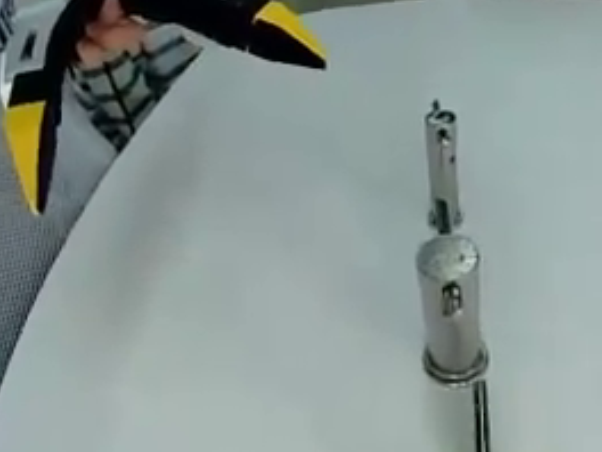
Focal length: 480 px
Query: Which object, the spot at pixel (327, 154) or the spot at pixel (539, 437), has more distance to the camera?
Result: the spot at pixel (327, 154)
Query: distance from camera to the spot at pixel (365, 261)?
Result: about 0.236 meters
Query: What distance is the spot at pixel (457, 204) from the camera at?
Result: about 0.228 meters
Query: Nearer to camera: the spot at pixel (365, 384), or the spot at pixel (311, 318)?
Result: the spot at pixel (365, 384)
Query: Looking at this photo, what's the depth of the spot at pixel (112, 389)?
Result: about 0.221 meters
